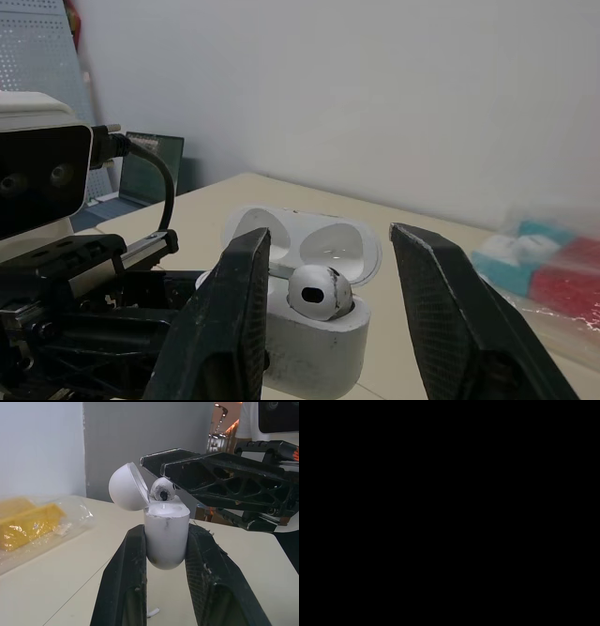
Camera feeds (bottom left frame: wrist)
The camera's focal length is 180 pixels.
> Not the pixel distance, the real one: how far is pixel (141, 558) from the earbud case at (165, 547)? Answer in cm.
1.5 cm
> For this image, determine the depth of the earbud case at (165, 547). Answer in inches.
3.1 in
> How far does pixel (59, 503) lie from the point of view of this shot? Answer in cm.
49.0 cm
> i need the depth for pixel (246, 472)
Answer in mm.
88 mm
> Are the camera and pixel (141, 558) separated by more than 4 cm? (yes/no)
yes
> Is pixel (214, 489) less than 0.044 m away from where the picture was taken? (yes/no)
no
